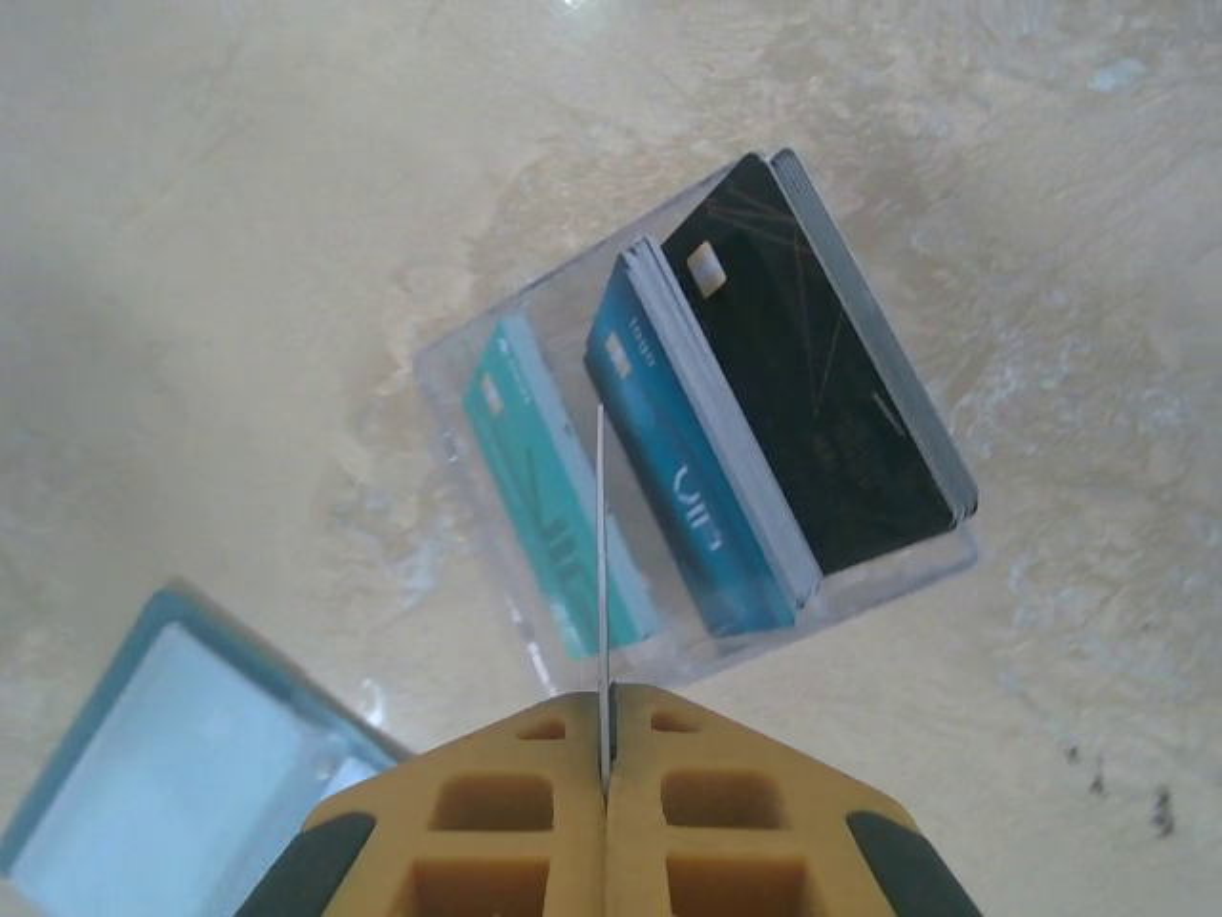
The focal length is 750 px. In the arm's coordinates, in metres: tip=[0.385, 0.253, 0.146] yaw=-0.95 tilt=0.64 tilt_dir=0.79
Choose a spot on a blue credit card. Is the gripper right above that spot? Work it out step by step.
Blue credit card: pixel (732, 583)
Spot straight below the gripper: (670, 639)
Gap right in the picture ~ 0.018 m
Gap up in the picture ~ 0.017 m
Picture right, in the arm's axes = (cos(yaw), sin(yaw)) = (cos(-0.95), sin(-0.95)) = (0.582, -0.813)
Picture up, in the arm's axes = (-sin(yaw), cos(yaw)) = (0.813, 0.582)
Move = gap right * picture right + gap up * picture up = 0.018 * (0.582, -0.813) + 0.017 * (0.813, 0.582) = (0.024, -0.005) m
Target = tip + move = (0.385, 0.253) + (0.024, -0.005) = (0.409, 0.248) m
Distance to move = sqrt(0.024**2 + (-0.005)**2) = 0.025 m
Lined up (within 0.02 m)? 0.025 >= 0.02, so no
